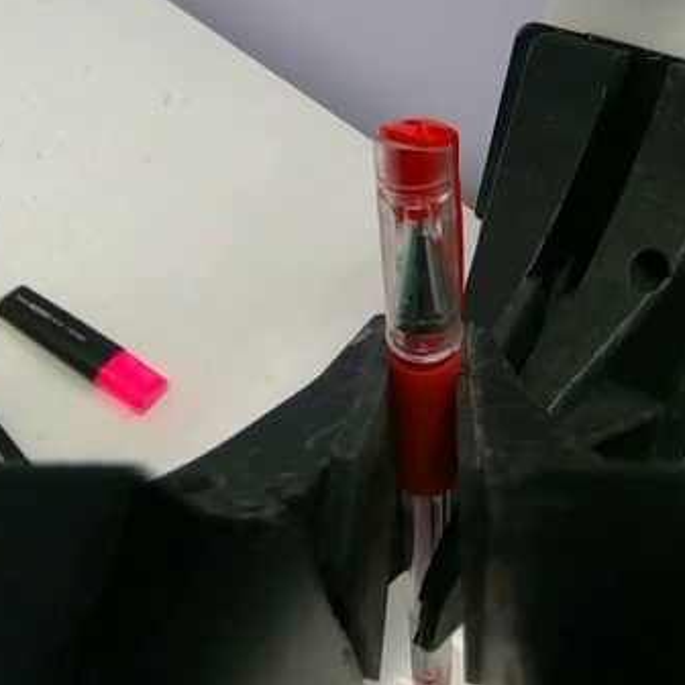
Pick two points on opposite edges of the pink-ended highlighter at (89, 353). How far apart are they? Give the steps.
True size: about 10.5 cm
Endpoints: (6, 296), (156, 399)
Apparent size = sqrt((156 - 6)^2 + (399 - 296)^2) = 182 px
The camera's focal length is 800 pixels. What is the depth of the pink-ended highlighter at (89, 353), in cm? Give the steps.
Distance = focal length * true size / apparent size = 800 * 10.5 / 182 = 46.2 cm
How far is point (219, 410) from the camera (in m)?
0.49
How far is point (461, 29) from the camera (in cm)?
72.0
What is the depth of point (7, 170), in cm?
53.2
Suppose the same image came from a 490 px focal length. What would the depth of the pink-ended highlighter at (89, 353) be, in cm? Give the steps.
Distance = focal length * true size / apparent size = 490 * 10.5 / 182 = 28.3 cm
